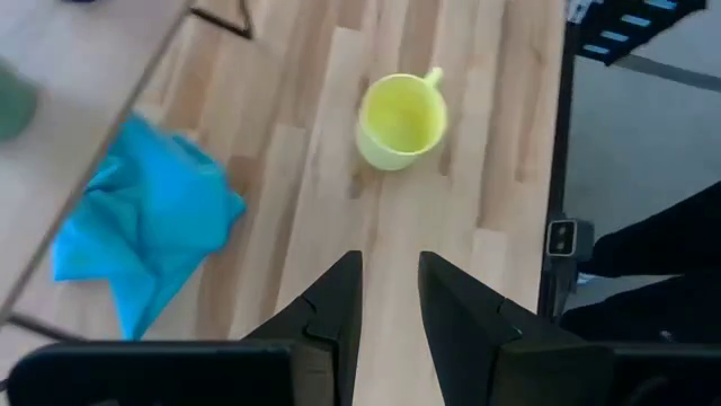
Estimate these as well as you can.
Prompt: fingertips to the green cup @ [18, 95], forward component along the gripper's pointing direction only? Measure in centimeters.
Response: 16.0 cm

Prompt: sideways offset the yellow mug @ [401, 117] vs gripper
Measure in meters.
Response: Right by 0.036 m

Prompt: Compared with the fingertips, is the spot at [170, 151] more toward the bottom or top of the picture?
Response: Top

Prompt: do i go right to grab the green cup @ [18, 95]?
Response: Nope

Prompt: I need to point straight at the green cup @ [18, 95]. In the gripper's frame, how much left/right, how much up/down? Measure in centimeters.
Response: Left by 24.6 cm, then up by 4.2 cm

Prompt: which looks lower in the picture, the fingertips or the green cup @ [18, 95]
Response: The fingertips

